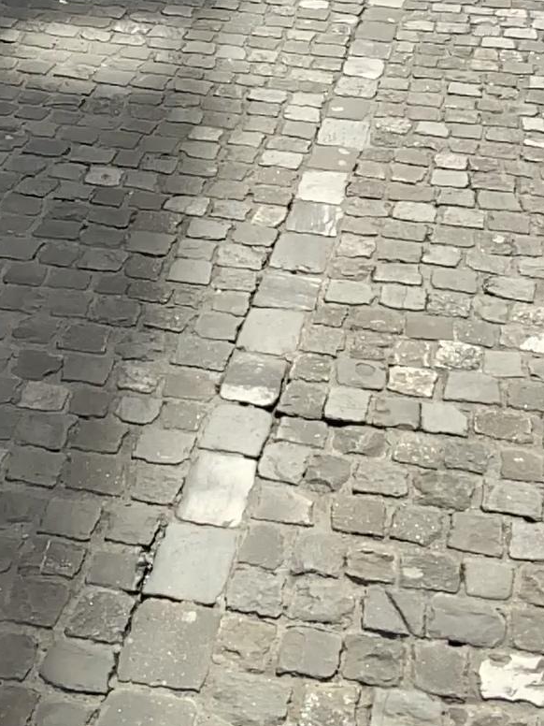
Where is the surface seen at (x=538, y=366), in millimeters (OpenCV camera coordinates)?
(512, 4, 2901)

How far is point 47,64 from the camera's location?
4.11 meters

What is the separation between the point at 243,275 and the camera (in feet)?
10.4

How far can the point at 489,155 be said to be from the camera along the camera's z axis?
374cm

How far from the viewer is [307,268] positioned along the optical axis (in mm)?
3203

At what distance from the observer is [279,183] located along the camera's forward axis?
3.55 meters

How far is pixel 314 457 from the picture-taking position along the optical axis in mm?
2618

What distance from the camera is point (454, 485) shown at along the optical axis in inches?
101

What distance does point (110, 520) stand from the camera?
2455 mm

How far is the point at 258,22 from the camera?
4496mm
